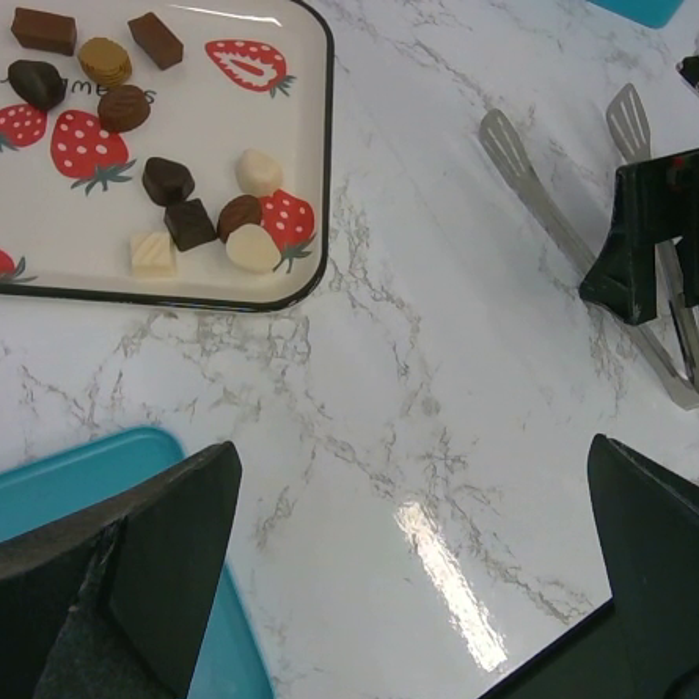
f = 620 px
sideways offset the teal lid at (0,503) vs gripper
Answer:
8.8 in left.
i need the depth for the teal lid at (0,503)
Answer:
13.0 in.
